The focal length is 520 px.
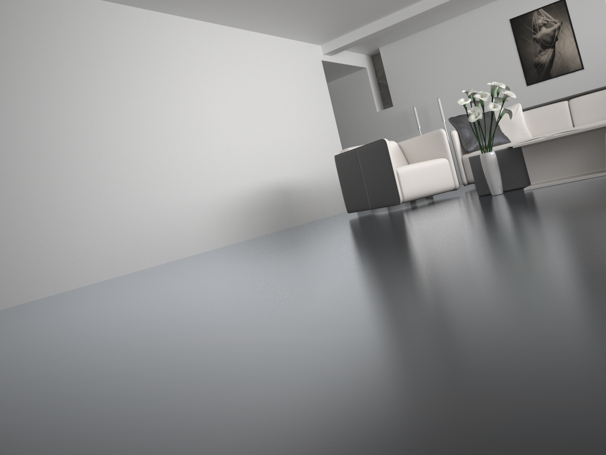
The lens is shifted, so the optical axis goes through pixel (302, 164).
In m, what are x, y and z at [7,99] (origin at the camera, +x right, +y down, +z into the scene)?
(-2.24, -0.50, 3.94)

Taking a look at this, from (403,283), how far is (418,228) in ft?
4.47

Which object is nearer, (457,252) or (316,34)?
(457,252)

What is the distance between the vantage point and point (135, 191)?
4.67 metres

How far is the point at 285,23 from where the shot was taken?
6.55 meters

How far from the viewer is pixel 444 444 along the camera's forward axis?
491 mm

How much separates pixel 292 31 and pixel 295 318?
6114 mm

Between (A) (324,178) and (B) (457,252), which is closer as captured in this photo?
(B) (457,252)

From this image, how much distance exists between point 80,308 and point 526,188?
282 cm

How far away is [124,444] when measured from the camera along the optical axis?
67 cm

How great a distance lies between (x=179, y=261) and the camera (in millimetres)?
4504

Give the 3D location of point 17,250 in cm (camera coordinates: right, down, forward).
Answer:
(-206, 62, 376)

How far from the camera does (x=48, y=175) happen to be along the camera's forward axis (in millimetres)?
4068

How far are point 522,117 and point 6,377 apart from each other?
5572 mm

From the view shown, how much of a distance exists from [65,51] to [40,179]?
115 centimetres

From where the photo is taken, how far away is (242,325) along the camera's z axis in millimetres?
1240

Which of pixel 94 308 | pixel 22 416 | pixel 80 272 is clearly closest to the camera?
pixel 22 416

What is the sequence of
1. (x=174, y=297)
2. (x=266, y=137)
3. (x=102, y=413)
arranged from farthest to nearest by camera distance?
(x=266, y=137), (x=174, y=297), (x=102, y=413)

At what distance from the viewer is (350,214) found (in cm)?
625

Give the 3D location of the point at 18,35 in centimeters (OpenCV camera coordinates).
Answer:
(-225, -102, 412)

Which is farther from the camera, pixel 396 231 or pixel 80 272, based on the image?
pixel 80 272

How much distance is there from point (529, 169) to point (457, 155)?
1832mm

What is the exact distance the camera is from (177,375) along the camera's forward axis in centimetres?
94
